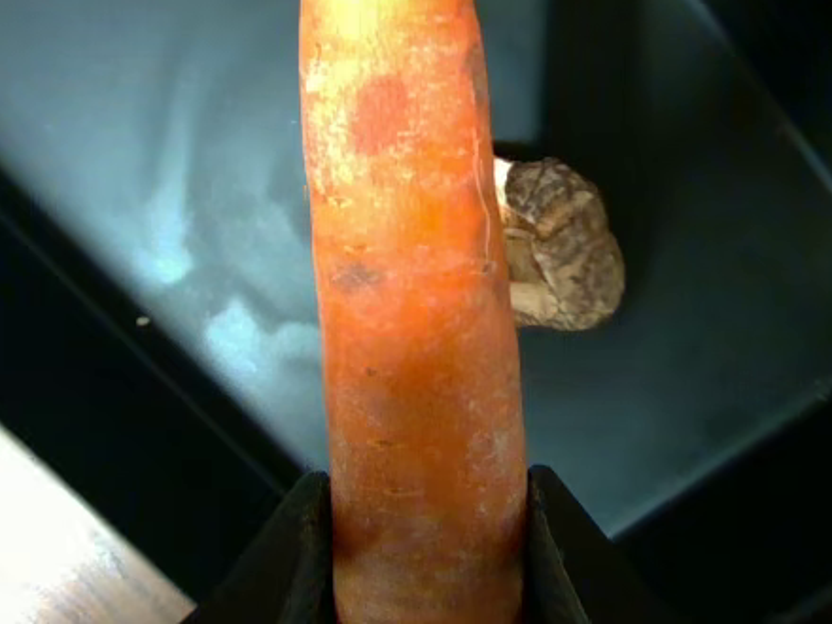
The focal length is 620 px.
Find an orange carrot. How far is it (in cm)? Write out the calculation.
Position in the image: (409, 265)
Opposite edges: (319, 289), (508, 277)
Span in pixels = sqrt((508 - 319)^2 + (289 - 277)^2) = 189 px
Real span ≈ 2.5 cm
Distance = focal length * real span / span in pixels = 620 * 2.5 / 189 = 8.2 cm
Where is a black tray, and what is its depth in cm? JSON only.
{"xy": [730, 227], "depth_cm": 15.3}
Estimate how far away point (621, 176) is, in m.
0.152
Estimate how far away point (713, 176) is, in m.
0.151
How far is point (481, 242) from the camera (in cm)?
7.9
